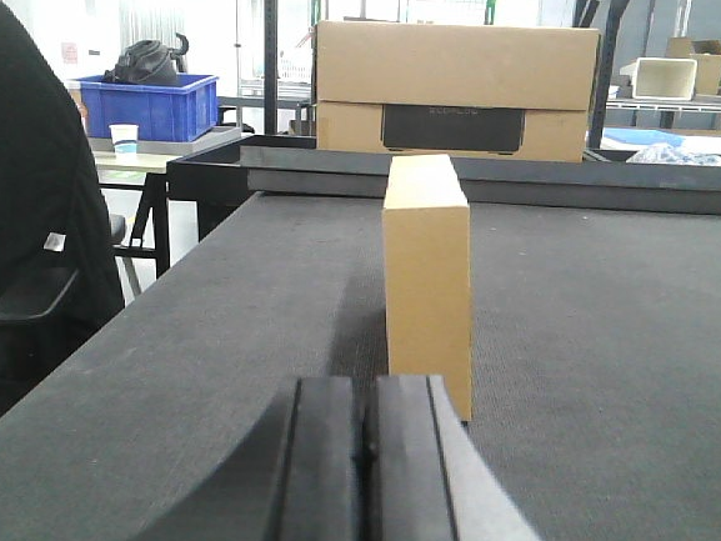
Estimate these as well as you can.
The range from the camera to pixel (280, 169) is 43.5 inches.
The extra depth of the blue bin near (151, 104) over the large brown carton near (454, 86) is 33.0 inches.
Checking pixel (696, 539) against pixel (114, 281), the one with less depth is pixel (696, 539).
The range from the camera to pixel (431, 321) is 16.2 inches.
As far as I can tell, pixel (15, 109) is 40.6 inches from the camera.
The large brown carton near (454, 86) lies at a distance from the blue bin near (151, 104) of about 46.0 inches.
Pixel (631, 479) is at a depth of 14.7 inches.
